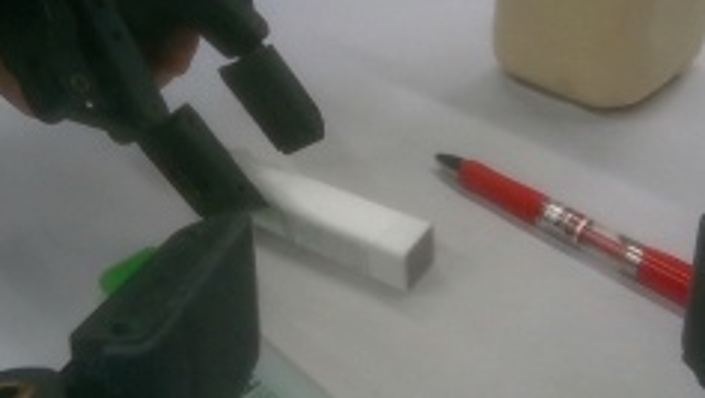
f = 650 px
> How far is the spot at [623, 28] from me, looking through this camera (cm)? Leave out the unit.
25.6
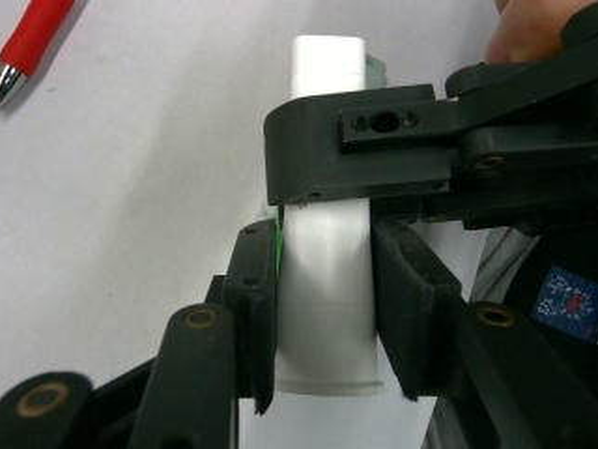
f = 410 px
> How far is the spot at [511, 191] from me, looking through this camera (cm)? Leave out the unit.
10.0
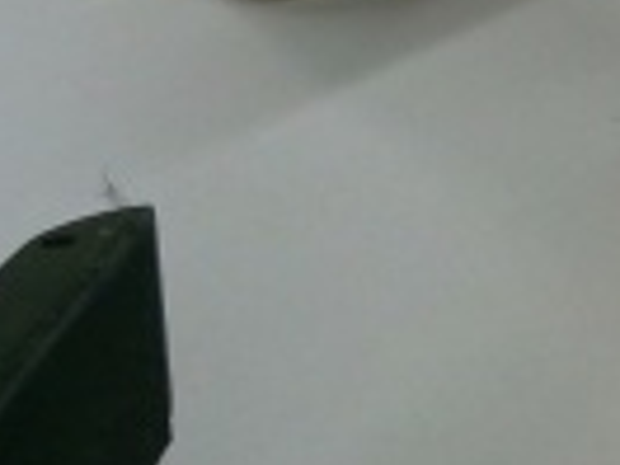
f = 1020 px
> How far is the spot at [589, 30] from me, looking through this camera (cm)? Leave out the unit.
29.1
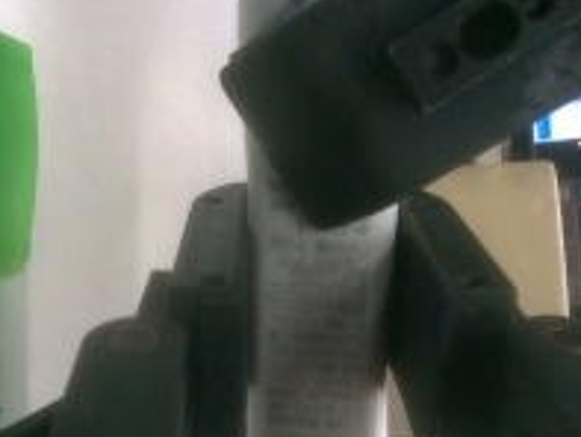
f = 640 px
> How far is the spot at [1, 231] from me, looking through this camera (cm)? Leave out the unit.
10.1
